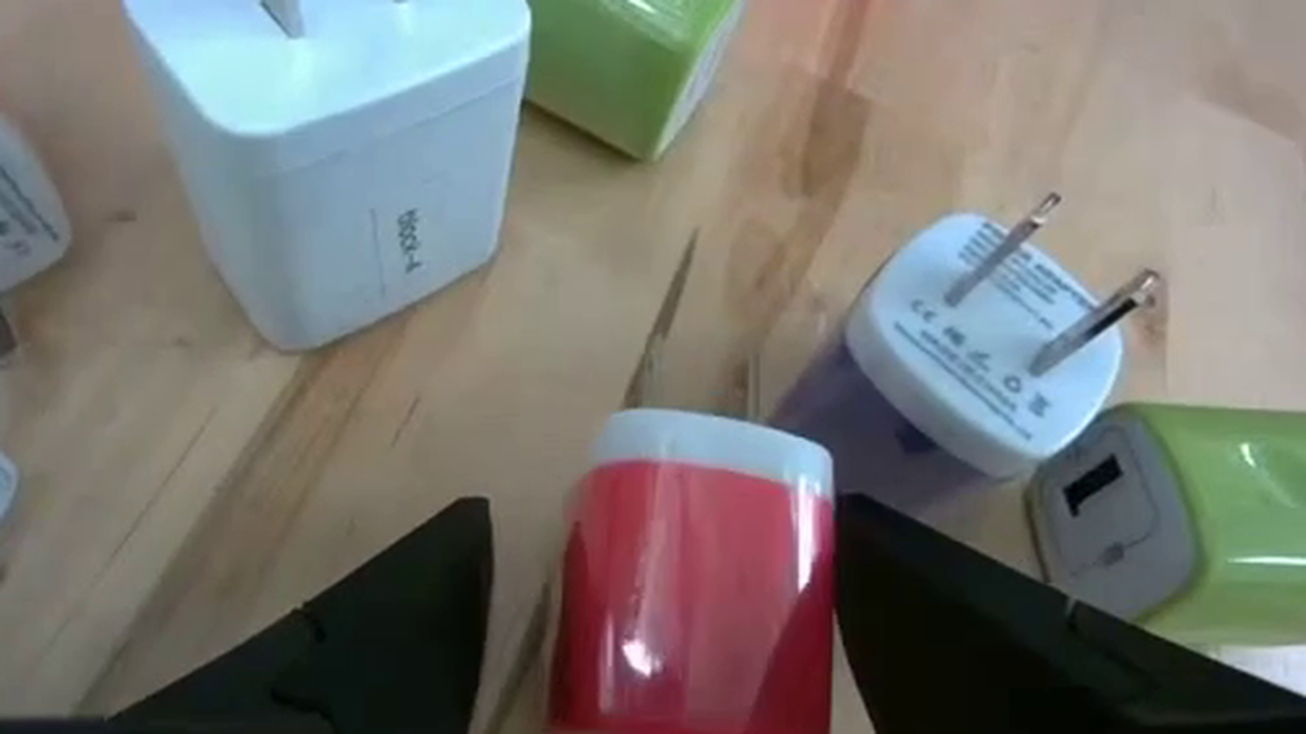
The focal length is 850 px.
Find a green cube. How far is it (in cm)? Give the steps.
Pixel: (1242, 516)
Edges: (1230, 407), (1230, 646)
Size in the image = 646 - 407 = 239 px
True size ≈ 3.1 cm
Depth = focal length × true size / size in the image = 850 × 3.1 / 239 = 11.0 cm
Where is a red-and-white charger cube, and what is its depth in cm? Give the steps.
Pixel: (695, 584)
Edges: (562, 579), (831, 597)
Size in the image = √((831 - 562)² + (597 - 579)²) = 270 px
True size ≈ 2.9 cm
Depth = focal length × true size / size in the image = 850 × 2.9 / 270 = 9.1 cm
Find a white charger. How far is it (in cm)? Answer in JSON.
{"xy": [323, 126], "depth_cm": 8.7}
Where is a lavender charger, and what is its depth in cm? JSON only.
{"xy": [982, 339], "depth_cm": 10.0}
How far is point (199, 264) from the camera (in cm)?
12.2
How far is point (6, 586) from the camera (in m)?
0.099
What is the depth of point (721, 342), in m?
0.134
